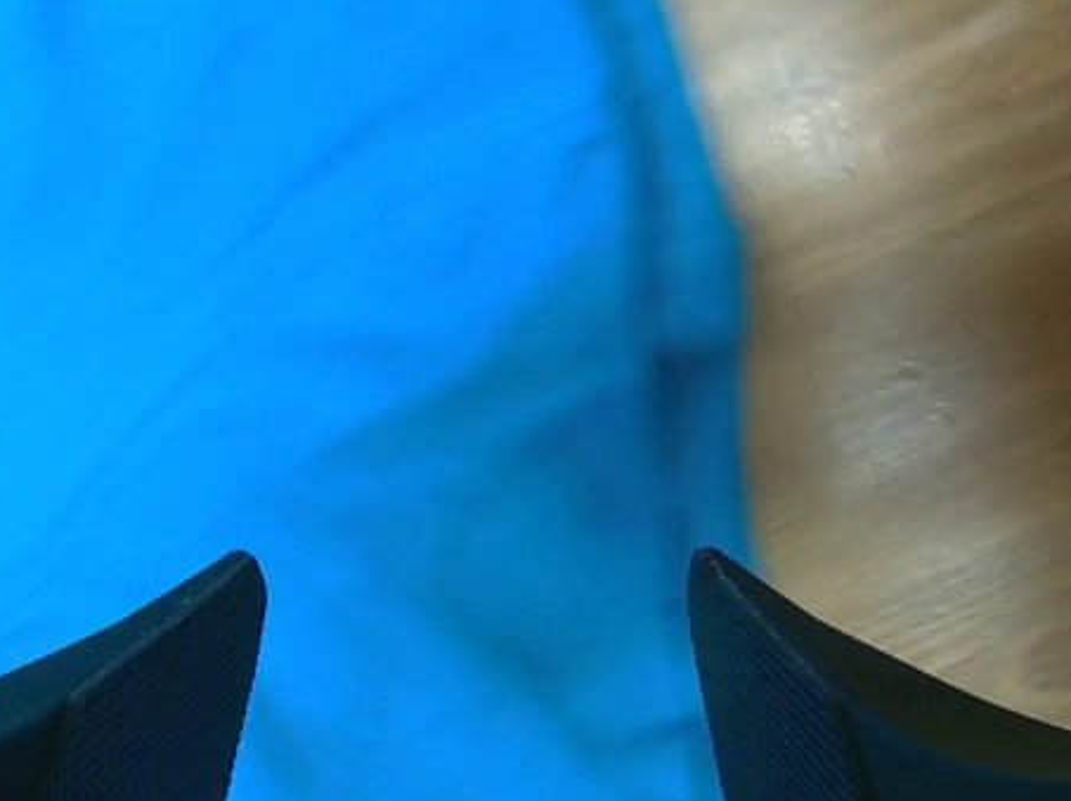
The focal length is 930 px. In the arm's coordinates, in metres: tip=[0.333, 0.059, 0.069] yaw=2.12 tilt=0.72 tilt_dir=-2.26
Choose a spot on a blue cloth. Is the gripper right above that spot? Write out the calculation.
Blue cloth: pixel (334, 235)
Where the gripper would land: (544, 497)
Error right in the image ≈ -0.044 m
Error up in the image ≈ 0.054 m
Image right, in the arm's axes = (cos(yaw), sin(yaw)) = (cos(2.12), sin(2.12)) = (-0.522, 0.853)
Image up, in the arm's axes = (-sin(yaw), cos(yaw)) = (-0.853, -0.522)
Move = error right × image right + error up × image up = -0.044 × (-0.522, 0.853) + 0.054 × (-0.853, -0.522) = (-0.023, -0.066) m
Goal = tip + move = (0.333, 0.059) + (-0.023, -0.066) = (0.310, -0.007) m
Length of the move = √((-0.023)² + (-0.066)²) = 0.070 m
Lined up (within 0.02 m)? 0.070 ≥ 0.02, so no
